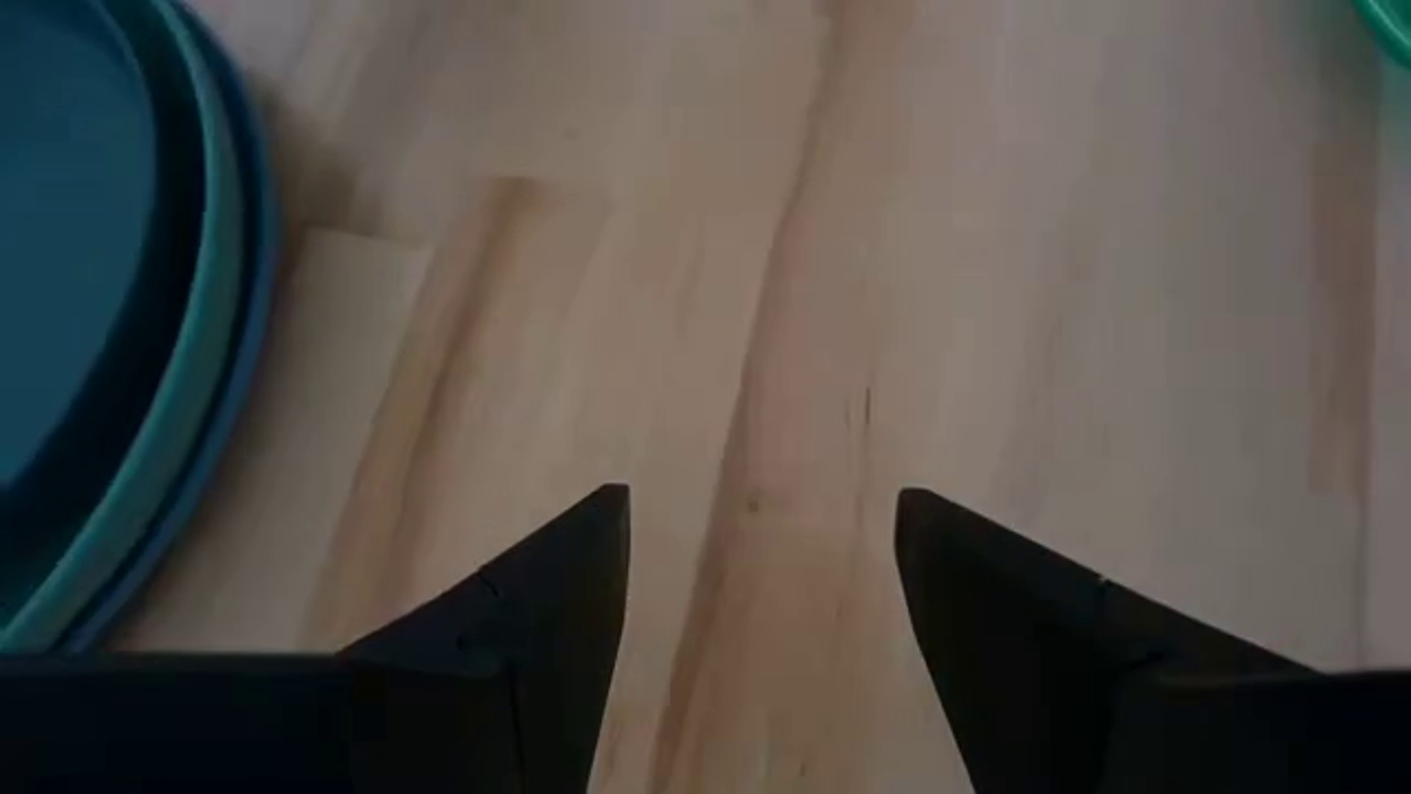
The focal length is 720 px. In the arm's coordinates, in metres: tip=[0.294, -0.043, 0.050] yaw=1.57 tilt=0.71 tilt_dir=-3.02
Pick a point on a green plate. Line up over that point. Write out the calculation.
Green plate: pixel (56, 607)
Where the gripper would land: (783, 574)
Offset right in the image ≈ -0.148 m
Offset up in the image ≈ -0.008 m
Image right, in the arm's axes = (cos(yaw), sin(yaw)) = (cos(1.57), sin(1.57)) = (0.001, 1.000)
Image up, in the arm's axes = (-sin(yaw), cos(yaw)) = (-1.000, 0.001)
Move = offset right · image right + offset up · image up = -0.148 · (0.001, 1.000) + (-0.008) · (-1.000, 0.001) = (0.008, -0.148) m
New position = tip + move = (0.294, -0.043) + (0.008, -0.148) = (0.302, -0.191) m
Length of the move = √(0.008² + (-0.148)²) = 0.148 m
Lined up before moving (within 0.02 m)? 0.148 ≥ 0.02, so no
